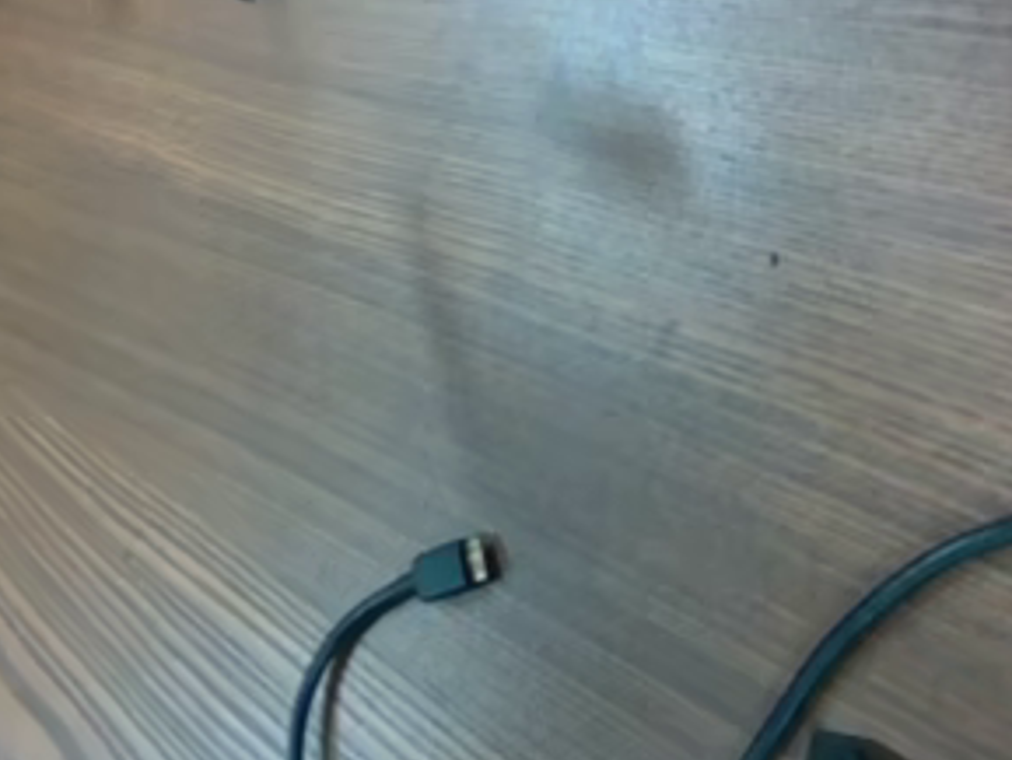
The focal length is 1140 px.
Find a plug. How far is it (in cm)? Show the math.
Position in the image: (460, 565)
Opposite edges: (415, 581), (498, 553)
Span in pixels = √((498 - 415)² + (581 - 553)²) = 88 px
Physical span ≈ 2.8 cm
Distance from the camera = focal length · physical span / span in pixels = 1140 · 2.8 / 88 = 36.3 cm
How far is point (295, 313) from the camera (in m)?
0.409
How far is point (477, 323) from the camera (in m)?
0.354
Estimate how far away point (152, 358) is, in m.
0.463
